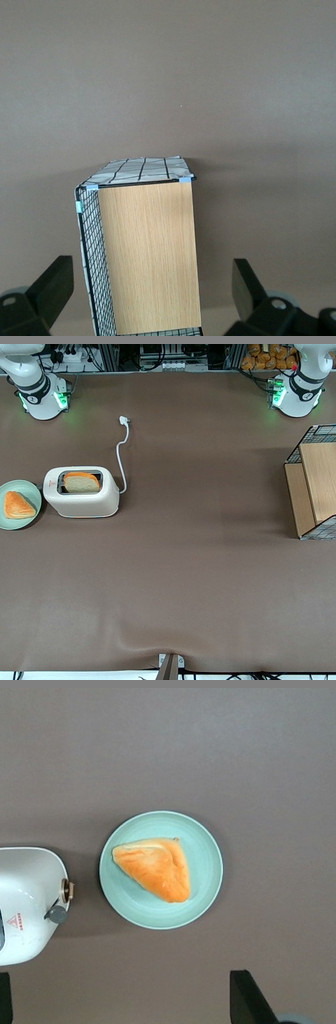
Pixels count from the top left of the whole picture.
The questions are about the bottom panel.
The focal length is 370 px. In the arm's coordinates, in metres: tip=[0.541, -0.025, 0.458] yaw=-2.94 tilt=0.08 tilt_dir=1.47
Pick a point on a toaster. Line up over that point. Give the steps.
Toaster: at (32, 889)
Going straight down, the gripper lands at: (148, 817)
Error right in the image ≈ -0.149 m
Error up in the image ≈ -0.071 m
Image right, in the arm's axes = (cos(yaw), sin(yaw)) = (cos(-2.94), sin(-2.94)) = (-0.980, -0.200)
Image up, in the arm's axes = (-sin(yaw), cos(yaw)) = (0.200, -0.980)
Move = error right * image right + error up * image up = -0.149 * (-0.980, -0.200) + (-0.071) * (0.200, -0.980) = (0.132, 0.099) m
New position = tip + move = (0.541, -0.025) + (0.132, 0.099) = (0.673, 0.074) m
Distance to move = sqrt(0.132^2 + 0.099^2) = 0.165 m
Lined up to begin with (within 0.02 m)? 0.165 >= 0.02, so no
